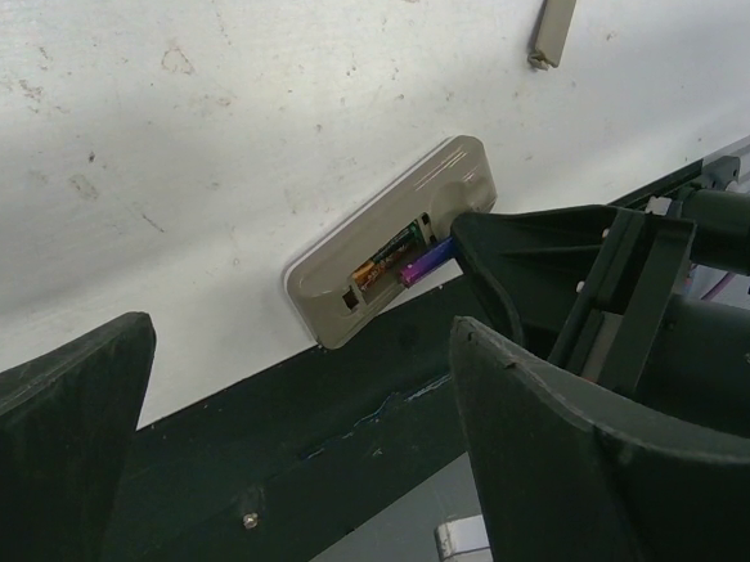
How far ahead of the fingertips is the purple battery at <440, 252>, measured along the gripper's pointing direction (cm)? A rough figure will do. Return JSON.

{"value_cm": 10}

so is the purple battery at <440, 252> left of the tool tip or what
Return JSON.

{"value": false}

